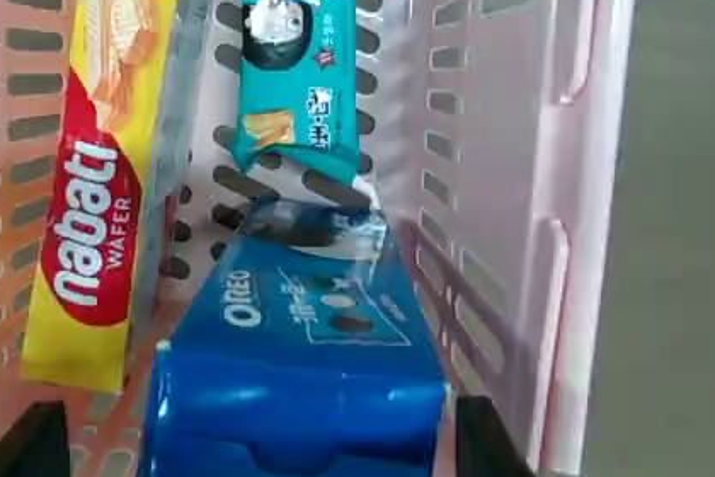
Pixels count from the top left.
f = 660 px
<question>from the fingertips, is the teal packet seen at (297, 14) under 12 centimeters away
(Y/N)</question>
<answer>N</answer>
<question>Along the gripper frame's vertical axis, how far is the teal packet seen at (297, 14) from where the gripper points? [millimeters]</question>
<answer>It's 103 millimeters up in the gripper's frame.</answer>
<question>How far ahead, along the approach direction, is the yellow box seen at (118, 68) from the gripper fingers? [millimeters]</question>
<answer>About 56 millimeters, forward only.</answer>
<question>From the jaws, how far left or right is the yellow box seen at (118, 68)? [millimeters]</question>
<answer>Roughly 49 millimeters left.</answer>
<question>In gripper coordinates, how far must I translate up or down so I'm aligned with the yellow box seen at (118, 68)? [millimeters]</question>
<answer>It's 80 millimeters up.</answer>
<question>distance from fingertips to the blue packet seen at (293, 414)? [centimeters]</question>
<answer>I estimate 2.3 centimeters.</answer>
